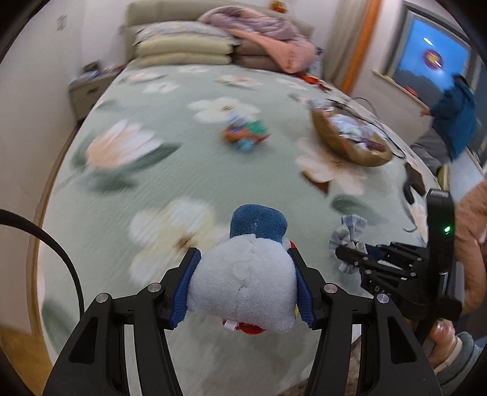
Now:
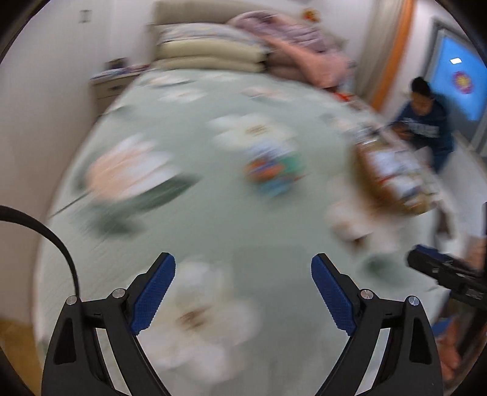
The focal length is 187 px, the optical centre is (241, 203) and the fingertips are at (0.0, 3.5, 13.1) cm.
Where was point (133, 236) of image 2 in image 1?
[129, 190]
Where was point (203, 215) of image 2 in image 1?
[187, 169]
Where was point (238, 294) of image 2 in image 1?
[222, 221]
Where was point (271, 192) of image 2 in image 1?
[243, 149]
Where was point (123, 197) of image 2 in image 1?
[119, 164]
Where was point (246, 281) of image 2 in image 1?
[228, 212]
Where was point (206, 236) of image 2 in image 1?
[191, 182]
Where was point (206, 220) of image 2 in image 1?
[190, 172]
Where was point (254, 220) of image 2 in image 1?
[231, 169]
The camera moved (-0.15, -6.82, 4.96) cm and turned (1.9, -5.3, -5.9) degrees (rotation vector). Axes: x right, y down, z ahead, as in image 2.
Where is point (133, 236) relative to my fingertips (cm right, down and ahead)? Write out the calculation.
Same point in image 1: (129, 190)
Lens distortion: too large to triangulate
Depth ≈ 20.4 cm
Right of the camera ≈ -13.4 cm
Down from the camera ≈ 4.2 cm
Offset = (right, down, depth) − fingertips = (-13.4, 4.2, 20.4) − (0.0, 3.5, 13.1) = (-13.4, 0.7, 7.3) cm
Between the fingers? no
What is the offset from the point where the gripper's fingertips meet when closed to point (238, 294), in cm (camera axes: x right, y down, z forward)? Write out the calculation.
Same point in image 1: (222, 221)
Lens distortion: too large to triangulate
Depth ≈ 18.6 cm
Right of the camera ≈ -0.3 cm
Down from the camera ≈ 9.8 cm
Offset = (right, down, depth) − fingertips = (-0.3, 9.8, 18.6) − (0.0, 3.5, 13.1) = (-0.3, 6.3, 5.5) cm
Between the fingers? no
